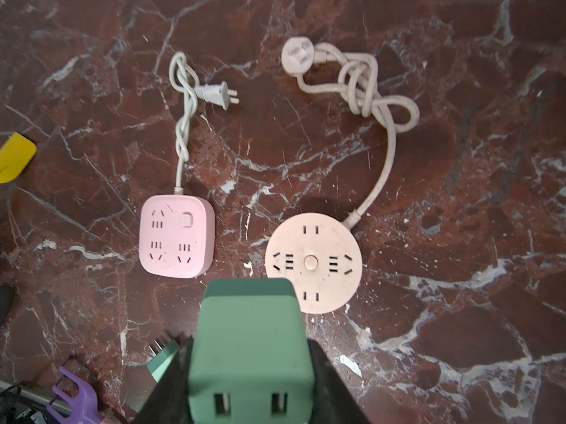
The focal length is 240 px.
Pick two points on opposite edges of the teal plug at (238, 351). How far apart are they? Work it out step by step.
Physical size ≈ 3.9 cm
Opposite edges: (192, 351), (309, 351)
Size in the image = 309 − 192 = 117 px
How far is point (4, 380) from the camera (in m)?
0.433
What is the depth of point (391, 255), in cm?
26.0
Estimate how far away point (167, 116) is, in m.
0.350
